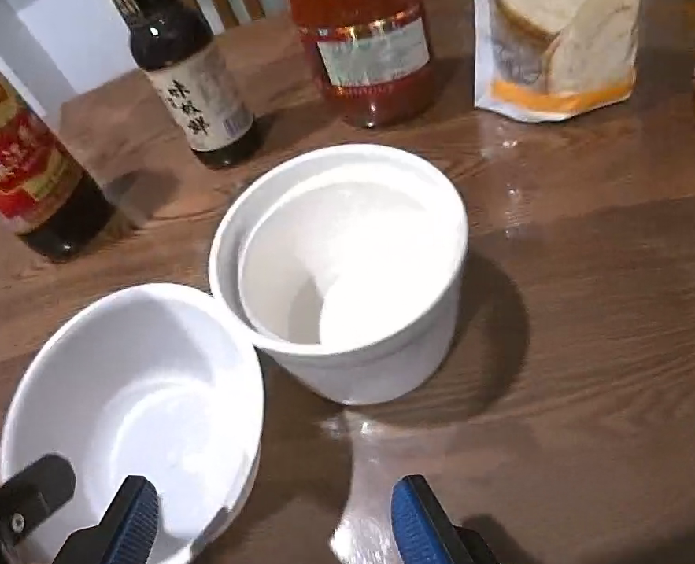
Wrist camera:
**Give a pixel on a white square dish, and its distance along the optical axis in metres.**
not in this picture

**Could you tell me how far apart pixel [93, 494] and pixel [570, 306] really are? Measure in metres.**
0.219

**Can you tell how far the deep white bowl at [350, 285] is from the camera? Measure in metres.**
0.204

**Locate a wide white bowl with one point.**
[134, 403]

